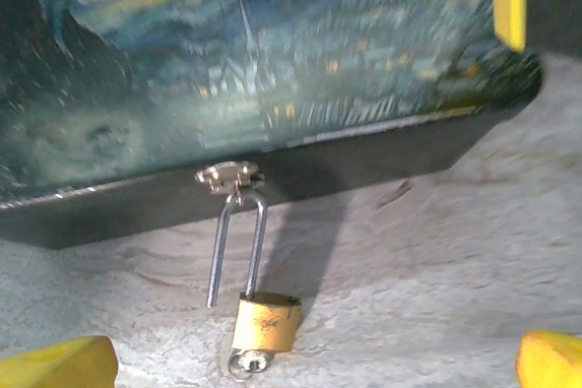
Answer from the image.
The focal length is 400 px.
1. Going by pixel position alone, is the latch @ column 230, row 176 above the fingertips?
Yes.
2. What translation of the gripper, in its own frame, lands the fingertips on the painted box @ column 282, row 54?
Left: 1.1 cm, up: 5.9 cm, forward: 8.6 cm.
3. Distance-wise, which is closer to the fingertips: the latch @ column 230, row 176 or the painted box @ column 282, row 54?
The latch.
